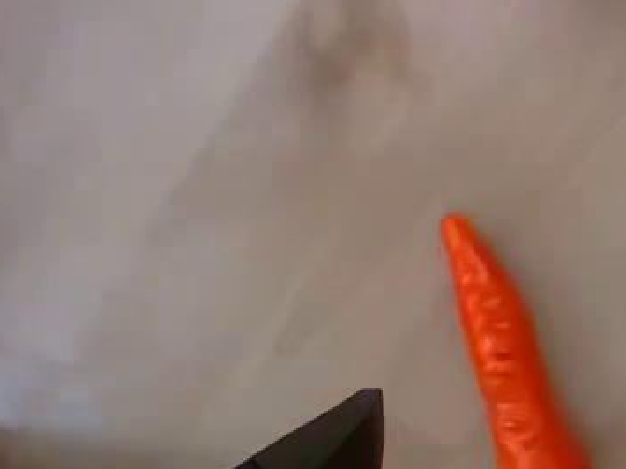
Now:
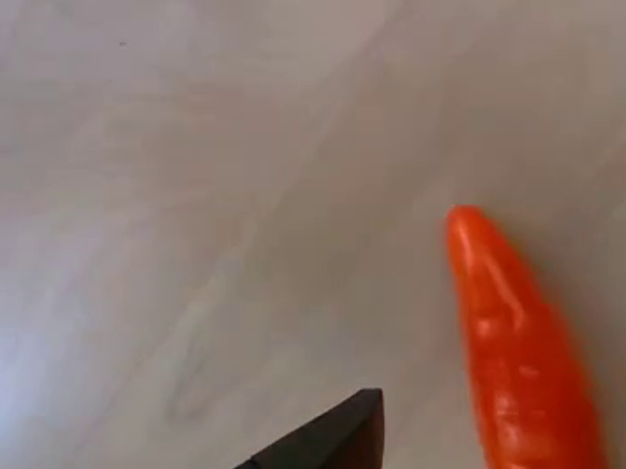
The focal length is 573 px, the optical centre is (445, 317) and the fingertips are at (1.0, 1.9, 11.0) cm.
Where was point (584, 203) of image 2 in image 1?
[522, 204]
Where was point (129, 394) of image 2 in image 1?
[252, 338]
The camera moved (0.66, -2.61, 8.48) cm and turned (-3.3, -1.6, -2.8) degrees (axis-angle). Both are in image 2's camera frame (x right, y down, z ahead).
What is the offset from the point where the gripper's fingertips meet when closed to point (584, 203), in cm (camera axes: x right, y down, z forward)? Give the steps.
Same point in image 1: (522, 204)
Lens distortion: small
With the camera's turn undone = (522, 204) rotated by (3.3, 1.6, 2.8) degrees = (546, 173)
Shift in x = 546 − 584 = -38 px
Pixels from centre = 546 − 445 = 101 px
Depth = (focal length × move right − pixels from centre × move ahead) / shift = (573 × 0.66 − 101 × 8.48) / (-38) = (378.18 − 856.48) / (-38) = -478.3 / (-38) = 12.6 cm
Right of the camera = (x − centre x) × depth / focal length = (584 − 445) × 12.6 / 573 = 3.1 cm
Down from the camera = (y − centre y) × depth / focal length = (203 − 317) × 12.6 / 573 = -2.5 cm
From the fingertips = (right, down, depth) − fingertips = (3.1, -2.5, 12.6) − (1.0, 1.9, 11.0) = (2.1, -4.4, 1.6) cm
Between the fingers? no
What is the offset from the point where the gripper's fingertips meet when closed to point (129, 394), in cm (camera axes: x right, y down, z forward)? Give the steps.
Same point in image 1: (252, 338)
Lens distortion: small
With the camera's turn undone = (252, 338) rotated by (3.3, 1.6, 2.8) degrees = (270, 296)
Shift in x = 270 − 129 = 141 px
Pixels from centre = 270 − 445 = -175 px
Depth = (focal length × move right − pixels from centre × move ahead) / shift = (573 × 0.66 − (-175) × 8.48) / 141 = (378.18 − (-1484)) / 141 = 1862.18 / 141 = 13.2 cm
Right of the camera = (x − centre x) × depth / focal length = (129 − 445) × 13.2 / 573 = -7.3 cm
Down from the camera = (y − centre y) × depth / focal length = (394 − 317) × 13.2 / 573 = 1.8 cm
From the fingertips = (right, down, depth) − fingertips = (-7.3, 1.8, 13.2) − (1.0, 1.9, 11.0) = (-8.3, -0.1, 2.2) cm
Between the fingers? no
